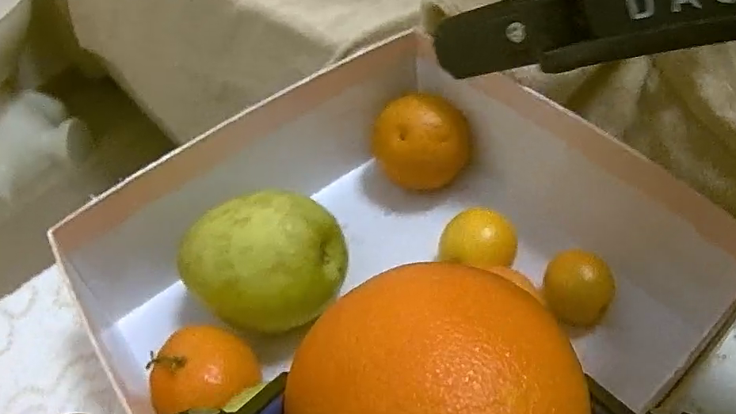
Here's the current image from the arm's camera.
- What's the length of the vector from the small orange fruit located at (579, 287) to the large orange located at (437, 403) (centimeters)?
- 14.7 cm
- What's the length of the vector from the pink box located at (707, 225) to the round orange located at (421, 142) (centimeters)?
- 13.2 cm
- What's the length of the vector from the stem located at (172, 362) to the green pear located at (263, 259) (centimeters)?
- 5.1 cm
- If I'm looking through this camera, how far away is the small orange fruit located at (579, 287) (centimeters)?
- 23.2 cm
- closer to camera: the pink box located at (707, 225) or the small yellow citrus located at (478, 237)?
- The pink box
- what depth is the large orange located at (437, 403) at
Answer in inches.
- 3.8 in
